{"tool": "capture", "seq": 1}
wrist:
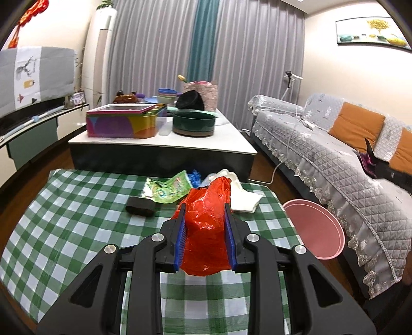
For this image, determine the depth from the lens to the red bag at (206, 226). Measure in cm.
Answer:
About 10 cm
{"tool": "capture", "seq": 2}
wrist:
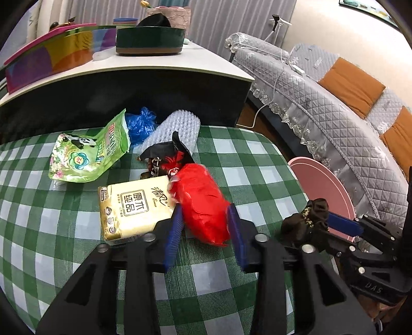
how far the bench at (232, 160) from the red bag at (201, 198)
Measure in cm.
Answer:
About 12 cm
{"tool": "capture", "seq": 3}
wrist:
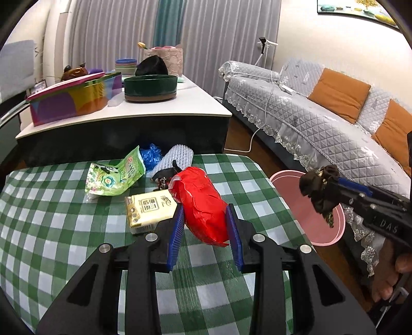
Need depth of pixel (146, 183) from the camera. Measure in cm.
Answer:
About 27 cm
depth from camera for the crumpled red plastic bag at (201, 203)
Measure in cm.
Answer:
About 11 cm
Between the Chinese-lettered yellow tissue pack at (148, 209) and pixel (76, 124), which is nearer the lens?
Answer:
The Chinese-lettered yellow tissue pack at (148, 209)
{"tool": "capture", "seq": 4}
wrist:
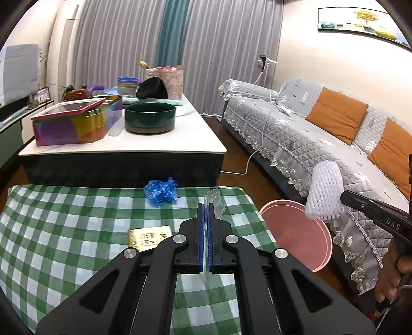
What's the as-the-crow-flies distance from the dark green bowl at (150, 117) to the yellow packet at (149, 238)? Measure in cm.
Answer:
About 26 cm
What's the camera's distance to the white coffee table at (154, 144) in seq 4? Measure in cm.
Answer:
About 33 cm
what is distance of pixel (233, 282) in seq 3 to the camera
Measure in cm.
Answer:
About 15 cm
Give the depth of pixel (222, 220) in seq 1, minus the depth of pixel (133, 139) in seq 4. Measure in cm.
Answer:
-23 cm
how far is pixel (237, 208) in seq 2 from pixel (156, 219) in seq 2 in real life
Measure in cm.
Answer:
About 9 cm
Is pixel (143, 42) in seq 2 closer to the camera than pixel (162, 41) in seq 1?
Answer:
Yes
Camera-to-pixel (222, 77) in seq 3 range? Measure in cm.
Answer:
About 152 cm
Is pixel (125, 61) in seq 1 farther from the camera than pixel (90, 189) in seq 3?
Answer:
Yes
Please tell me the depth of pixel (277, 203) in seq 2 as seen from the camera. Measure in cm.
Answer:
About 19 cm
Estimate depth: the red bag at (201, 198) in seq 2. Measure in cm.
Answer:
About 12 cm
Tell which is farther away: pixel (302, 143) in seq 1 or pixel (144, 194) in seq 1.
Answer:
Pixel (302, 143) in seq 1
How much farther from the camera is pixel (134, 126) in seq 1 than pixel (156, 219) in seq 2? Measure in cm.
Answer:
28 cm
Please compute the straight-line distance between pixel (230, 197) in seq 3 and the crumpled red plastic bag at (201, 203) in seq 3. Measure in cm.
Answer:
About 17 cm
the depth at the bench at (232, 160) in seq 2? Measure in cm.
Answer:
About 22 cm
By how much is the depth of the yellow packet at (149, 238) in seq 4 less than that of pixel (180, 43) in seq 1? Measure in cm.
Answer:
144 cm
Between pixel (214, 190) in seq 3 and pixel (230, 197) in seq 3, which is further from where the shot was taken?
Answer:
Pixel (230, 197) in seq 3
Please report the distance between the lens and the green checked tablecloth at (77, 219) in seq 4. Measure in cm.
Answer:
About 23 cm
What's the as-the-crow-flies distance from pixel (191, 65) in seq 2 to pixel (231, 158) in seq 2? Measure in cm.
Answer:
About 15 cm
